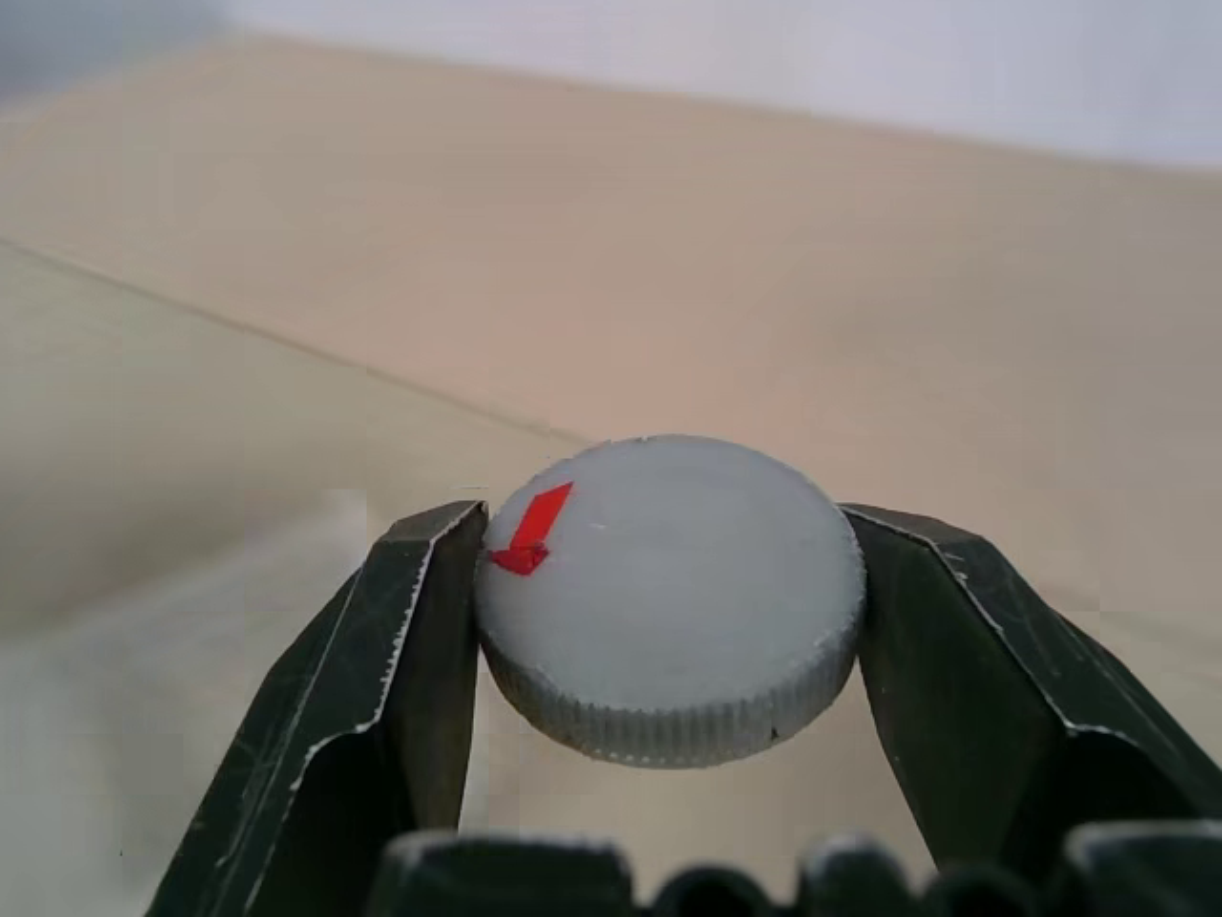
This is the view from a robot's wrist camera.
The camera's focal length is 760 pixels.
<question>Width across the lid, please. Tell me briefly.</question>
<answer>Something like 44 mm.</answer>
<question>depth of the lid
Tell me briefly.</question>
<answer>Roughly 85 mm from the viewpoint.</answer>
